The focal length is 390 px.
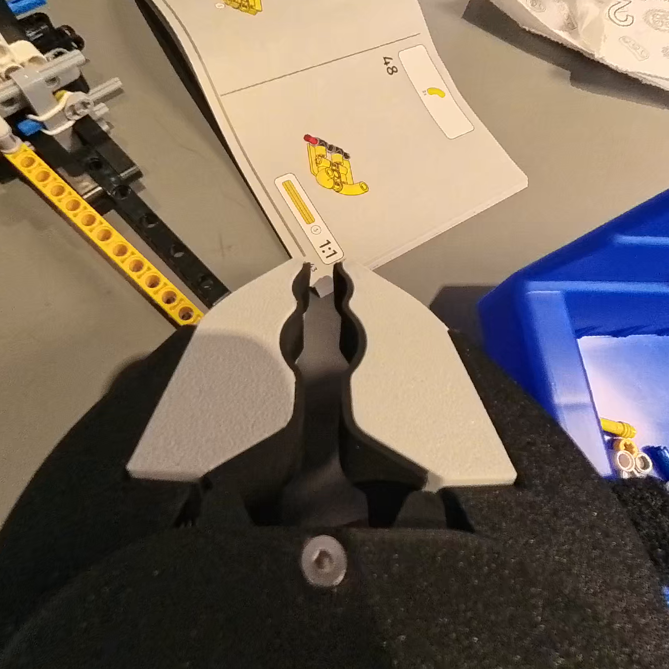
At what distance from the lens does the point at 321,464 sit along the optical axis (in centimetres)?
14.8

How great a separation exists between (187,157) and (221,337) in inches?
4.57

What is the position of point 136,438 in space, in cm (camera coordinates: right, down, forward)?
(-3.5, 1.7, 7.0)

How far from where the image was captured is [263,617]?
4.9cm

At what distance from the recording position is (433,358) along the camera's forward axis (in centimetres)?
8.9

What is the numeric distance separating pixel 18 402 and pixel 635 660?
16.6 centimetres

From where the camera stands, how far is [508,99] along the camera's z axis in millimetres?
206

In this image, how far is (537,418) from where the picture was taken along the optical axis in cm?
7.8

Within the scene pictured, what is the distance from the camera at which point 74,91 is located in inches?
5.77

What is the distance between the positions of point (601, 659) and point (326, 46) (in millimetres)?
218

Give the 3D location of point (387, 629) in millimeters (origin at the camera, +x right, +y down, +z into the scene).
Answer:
(6, 33, 49)

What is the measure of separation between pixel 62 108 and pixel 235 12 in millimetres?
89

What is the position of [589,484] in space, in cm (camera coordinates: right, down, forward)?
(4.1, 2.3, 6.8)

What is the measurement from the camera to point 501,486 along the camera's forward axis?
6.7 cm

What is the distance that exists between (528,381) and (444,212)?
0.307ft

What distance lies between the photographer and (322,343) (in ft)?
0.518

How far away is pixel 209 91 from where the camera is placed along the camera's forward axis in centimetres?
15.8
